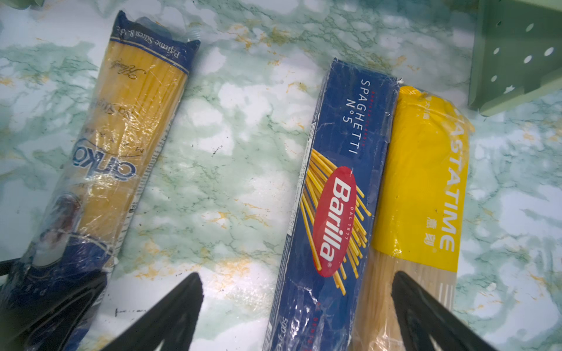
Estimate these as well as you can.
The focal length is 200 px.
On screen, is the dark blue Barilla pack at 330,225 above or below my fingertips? above
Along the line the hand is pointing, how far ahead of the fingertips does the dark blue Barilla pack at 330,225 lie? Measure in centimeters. 6.0
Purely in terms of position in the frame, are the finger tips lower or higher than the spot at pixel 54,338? higher
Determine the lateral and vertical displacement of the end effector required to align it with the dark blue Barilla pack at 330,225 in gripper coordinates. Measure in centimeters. right by 2.9 / down by 2.0
